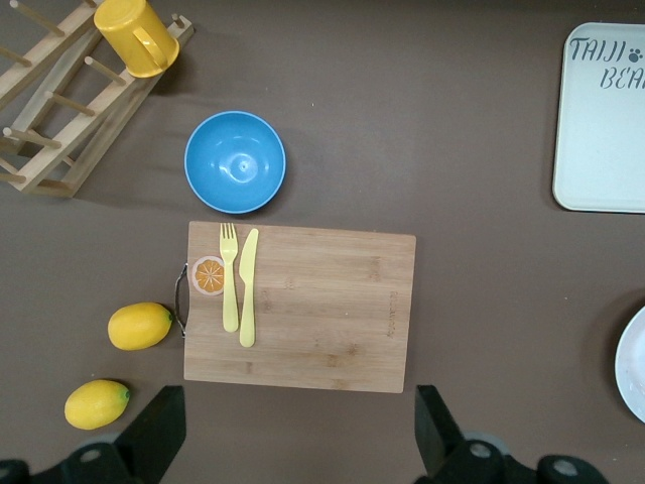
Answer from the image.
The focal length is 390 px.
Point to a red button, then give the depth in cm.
No red button in view
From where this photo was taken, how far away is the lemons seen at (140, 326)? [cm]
53.0
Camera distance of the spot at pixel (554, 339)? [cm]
59.1
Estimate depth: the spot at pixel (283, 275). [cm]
56.9
